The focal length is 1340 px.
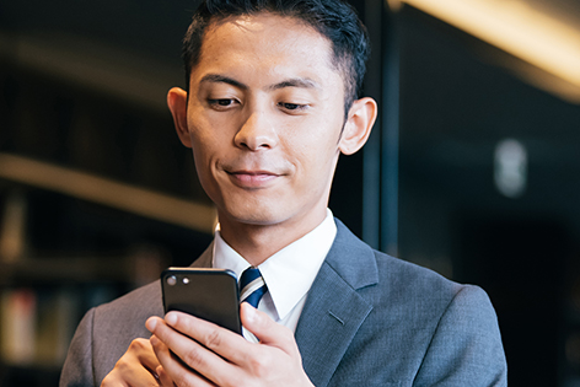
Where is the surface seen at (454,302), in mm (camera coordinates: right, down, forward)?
(178, 119, 1452)

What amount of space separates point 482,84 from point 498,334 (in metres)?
4.86

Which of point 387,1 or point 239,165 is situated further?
point 387,1

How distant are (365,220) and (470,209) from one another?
3.98m

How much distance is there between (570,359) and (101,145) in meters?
3.97

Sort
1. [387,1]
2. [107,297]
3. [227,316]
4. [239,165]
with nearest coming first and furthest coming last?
[227,316] → [239,165] → [387,1] → [107,297]

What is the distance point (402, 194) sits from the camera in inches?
284

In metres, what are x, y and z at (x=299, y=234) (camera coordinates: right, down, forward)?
(0.01, 0.04, 1.48)

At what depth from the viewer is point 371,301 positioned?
148cm

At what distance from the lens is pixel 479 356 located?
1.43 meters

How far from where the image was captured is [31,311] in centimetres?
529

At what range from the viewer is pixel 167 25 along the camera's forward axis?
3.98 m

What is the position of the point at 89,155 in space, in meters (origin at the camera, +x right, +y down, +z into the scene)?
(-0.73, -0.14, 4.97)

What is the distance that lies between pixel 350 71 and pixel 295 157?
14 cm

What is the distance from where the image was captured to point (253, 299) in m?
1.47

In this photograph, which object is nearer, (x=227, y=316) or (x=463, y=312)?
(x=227, y=316)

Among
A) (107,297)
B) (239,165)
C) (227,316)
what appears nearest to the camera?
(227,316)

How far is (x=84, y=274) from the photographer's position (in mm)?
5097

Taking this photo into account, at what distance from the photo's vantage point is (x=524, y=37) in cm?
585

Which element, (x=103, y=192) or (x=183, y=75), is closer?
(x=183, y=75)

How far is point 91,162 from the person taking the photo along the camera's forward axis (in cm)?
494

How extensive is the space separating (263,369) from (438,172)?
20.8 feet

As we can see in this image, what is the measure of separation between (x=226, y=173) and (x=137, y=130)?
3.29 metres
